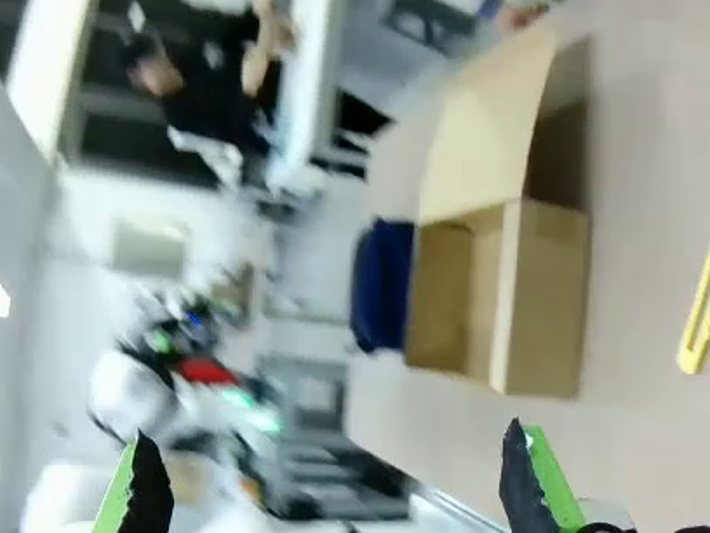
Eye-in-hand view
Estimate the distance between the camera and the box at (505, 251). 1.9 feet
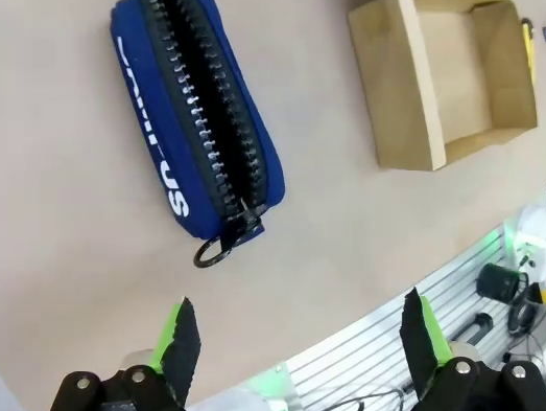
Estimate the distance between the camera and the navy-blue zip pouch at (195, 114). 0.8 feet
